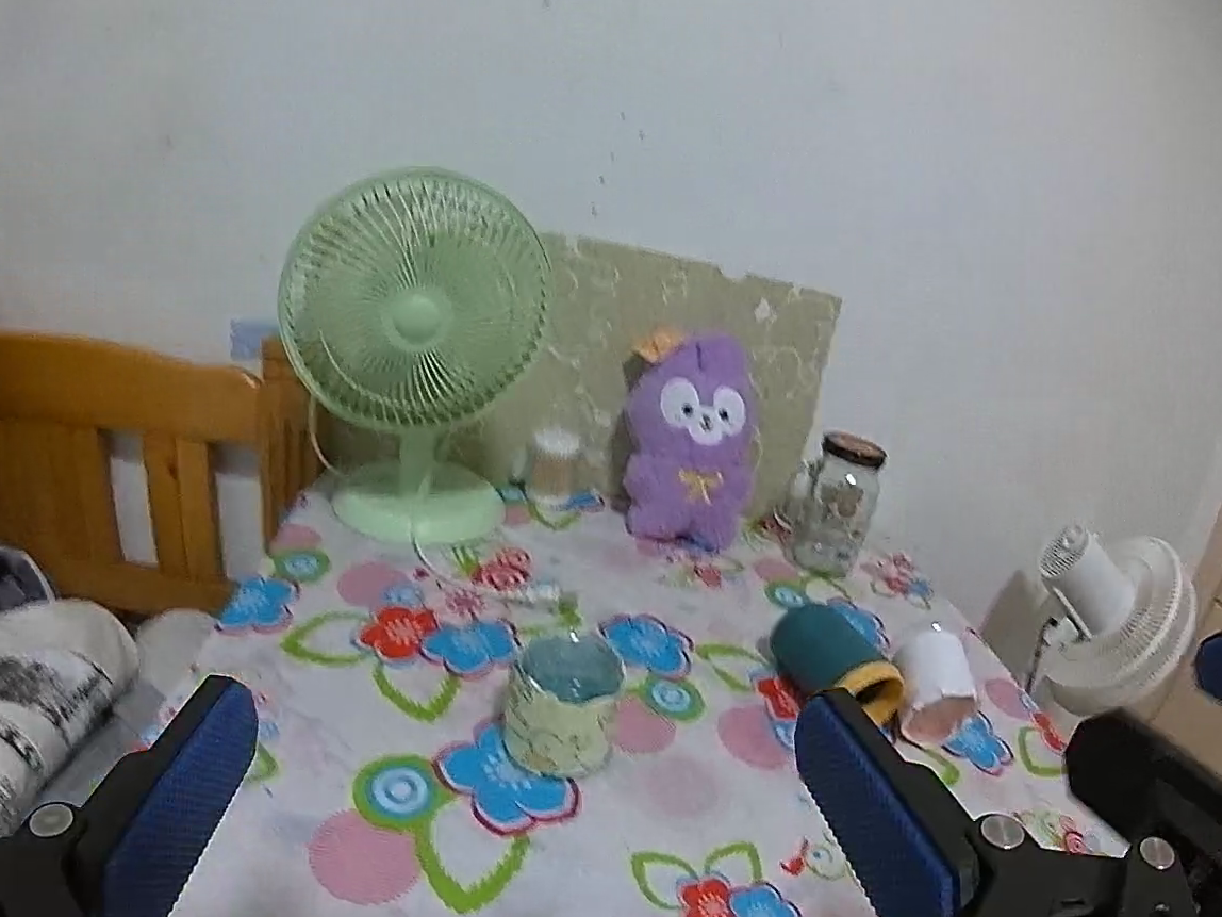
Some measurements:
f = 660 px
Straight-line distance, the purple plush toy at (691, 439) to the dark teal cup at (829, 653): 0.27 metres.
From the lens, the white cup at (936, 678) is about 0.38 metres away.
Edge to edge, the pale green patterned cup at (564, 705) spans 0.06 metres.
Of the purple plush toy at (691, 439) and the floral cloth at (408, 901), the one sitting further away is the purple plush toy.
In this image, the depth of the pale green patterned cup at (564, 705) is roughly 0.33 metres.
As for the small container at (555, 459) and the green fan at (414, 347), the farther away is the small container.
